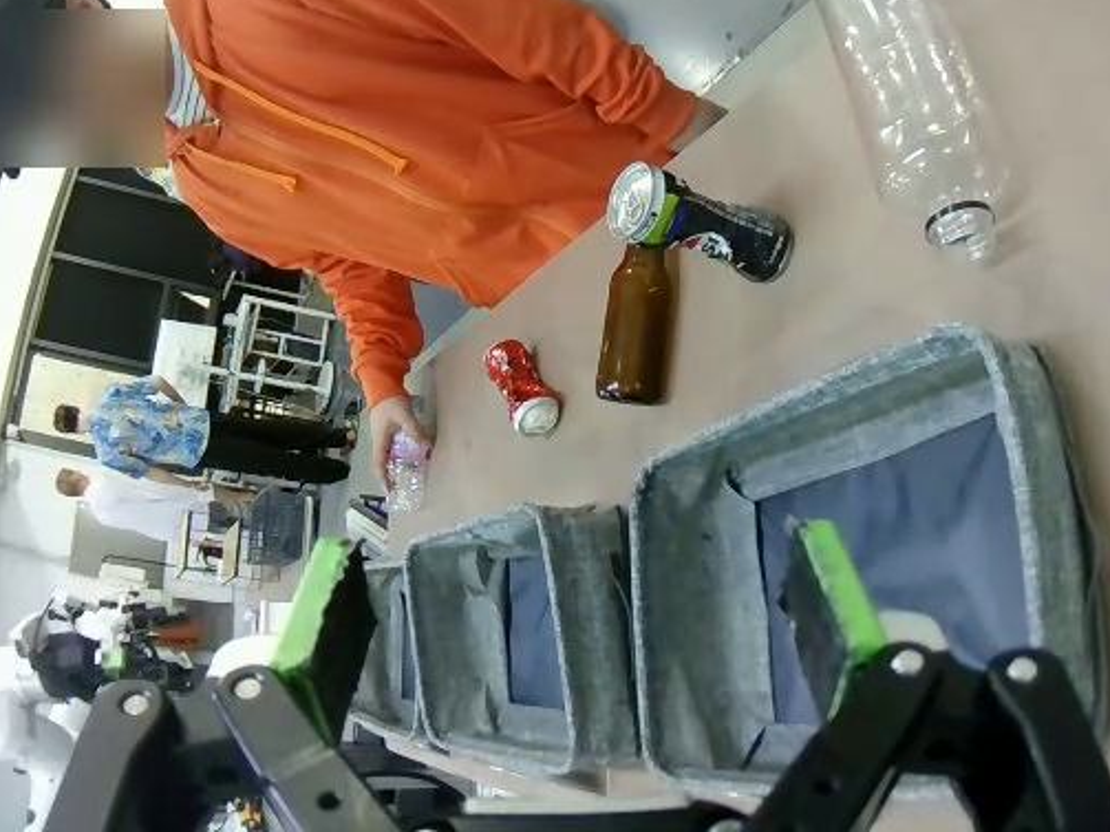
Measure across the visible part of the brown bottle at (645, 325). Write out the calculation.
True size ≈ 5.5 cm
Edges: (605, 320), (669, 328)
Size in pixels = √((669 − 605)² + (328 − 320)²) = 64 px
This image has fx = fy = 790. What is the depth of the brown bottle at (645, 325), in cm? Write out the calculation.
Distance = focal length × true size / size in pixels = 790 × 5.5 / 64 = 67.9 cm
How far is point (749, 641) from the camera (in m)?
0.505
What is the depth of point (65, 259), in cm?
546.5
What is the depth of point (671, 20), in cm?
255.9
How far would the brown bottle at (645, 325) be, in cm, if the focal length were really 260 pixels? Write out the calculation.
Distance = focal length × true size / size in pixels = 260 × 5.5 / 64 = 22.3 cm
